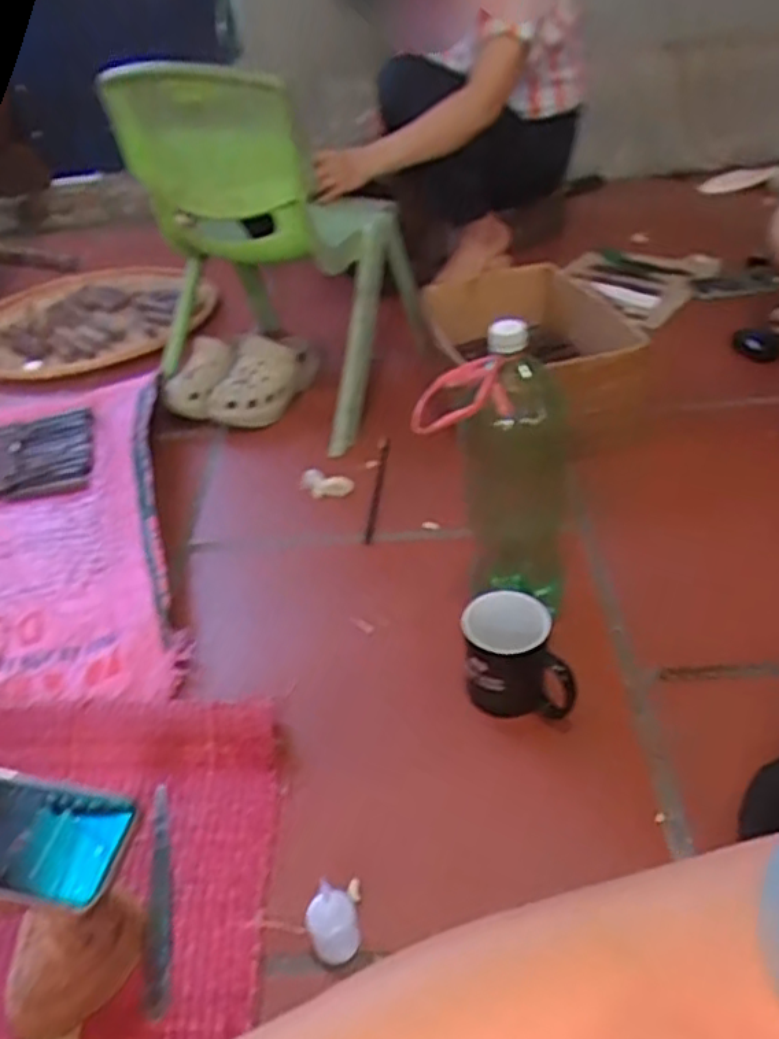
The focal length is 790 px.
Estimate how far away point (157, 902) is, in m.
0.666
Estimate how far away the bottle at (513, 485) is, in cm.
79.4
